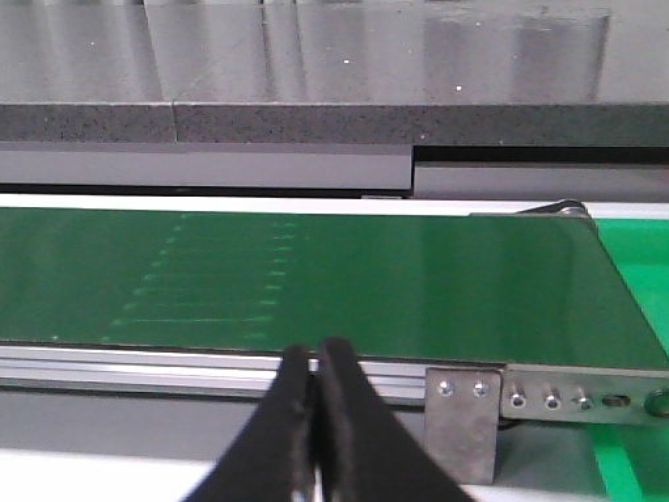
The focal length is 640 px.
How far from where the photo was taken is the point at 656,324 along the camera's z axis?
425 millimetres

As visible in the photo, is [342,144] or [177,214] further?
[342,144]

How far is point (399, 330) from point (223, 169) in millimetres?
348

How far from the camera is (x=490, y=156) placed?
1.926ft

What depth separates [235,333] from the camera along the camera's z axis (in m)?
0.32

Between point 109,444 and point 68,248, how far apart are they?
125 mm

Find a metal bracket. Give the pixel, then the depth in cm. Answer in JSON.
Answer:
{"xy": [465, 420], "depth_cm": 30.1}

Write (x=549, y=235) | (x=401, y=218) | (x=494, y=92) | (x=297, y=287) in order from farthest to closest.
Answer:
(x=494, y=92) → (x=401, y=218) → (x=549, y=235) → (x=297, y=287)

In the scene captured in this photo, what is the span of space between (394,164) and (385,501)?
53.6 cm

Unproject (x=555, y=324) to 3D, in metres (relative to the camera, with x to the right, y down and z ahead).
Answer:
(0.106, 0.035, 0.315)

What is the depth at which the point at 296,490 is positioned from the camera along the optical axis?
0.07 meters

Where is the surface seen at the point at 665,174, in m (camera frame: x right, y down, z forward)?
(0.290, -0.067, 0.571)

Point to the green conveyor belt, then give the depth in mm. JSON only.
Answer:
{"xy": [289, 271], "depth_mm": 367}

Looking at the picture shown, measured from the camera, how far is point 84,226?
42.6 cm

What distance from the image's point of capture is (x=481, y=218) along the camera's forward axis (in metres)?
0.42

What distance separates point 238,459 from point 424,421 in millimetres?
238

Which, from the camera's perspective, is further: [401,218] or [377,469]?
[401,218]

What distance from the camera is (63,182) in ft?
2.09

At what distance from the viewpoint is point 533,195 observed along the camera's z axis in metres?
0.59
